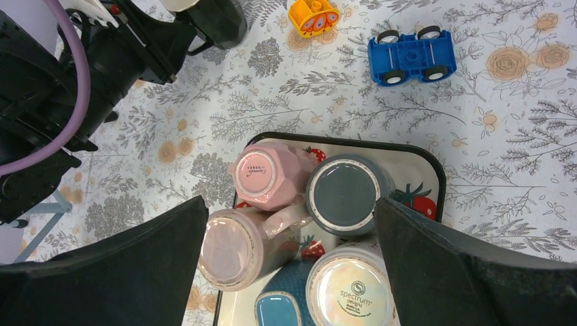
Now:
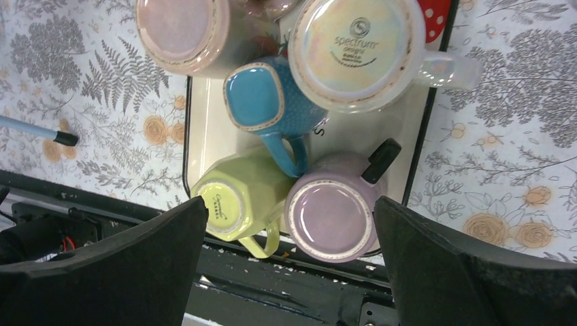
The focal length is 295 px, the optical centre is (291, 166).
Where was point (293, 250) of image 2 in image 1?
out of view
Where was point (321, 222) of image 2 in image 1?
out of view
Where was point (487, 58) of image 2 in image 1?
hidden
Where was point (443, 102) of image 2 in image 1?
hidden
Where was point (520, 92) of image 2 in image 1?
hidden
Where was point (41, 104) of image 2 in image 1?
hidden
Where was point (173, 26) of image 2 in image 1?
[222, 258]
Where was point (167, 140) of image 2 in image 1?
[199, 307]
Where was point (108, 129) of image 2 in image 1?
hidden
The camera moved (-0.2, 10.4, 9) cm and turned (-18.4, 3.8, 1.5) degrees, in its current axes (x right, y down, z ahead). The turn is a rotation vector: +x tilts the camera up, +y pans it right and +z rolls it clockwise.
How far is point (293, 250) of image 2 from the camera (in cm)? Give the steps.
Match in image 1: out of view, so can't triangulate
Depth by eye ≈ 37.0 cm
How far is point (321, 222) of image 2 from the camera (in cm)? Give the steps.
Match in image 1: out of view, so can't triangulate
Depth by eye ≈ 25.0 cm
